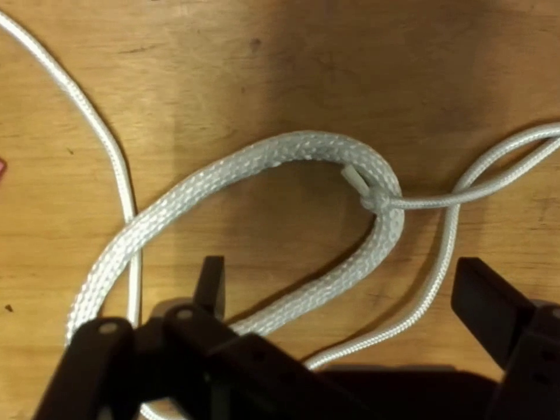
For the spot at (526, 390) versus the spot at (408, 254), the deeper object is the spot at (408, 254).
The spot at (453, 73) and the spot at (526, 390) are 163 mm apart.
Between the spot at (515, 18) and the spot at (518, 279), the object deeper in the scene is the spot at (518, 279).
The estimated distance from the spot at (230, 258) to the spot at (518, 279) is 162 mm.
